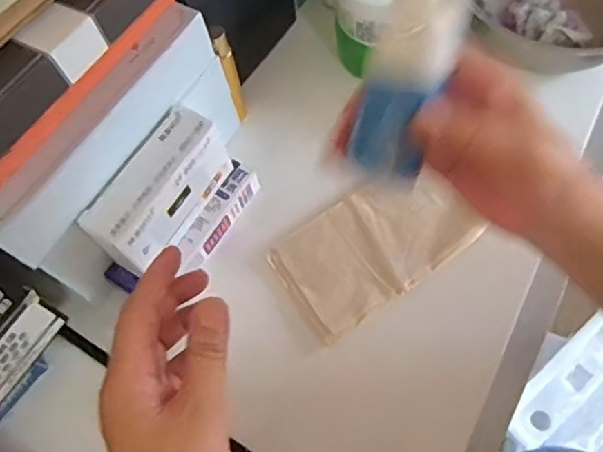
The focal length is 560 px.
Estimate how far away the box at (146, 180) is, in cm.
41.4
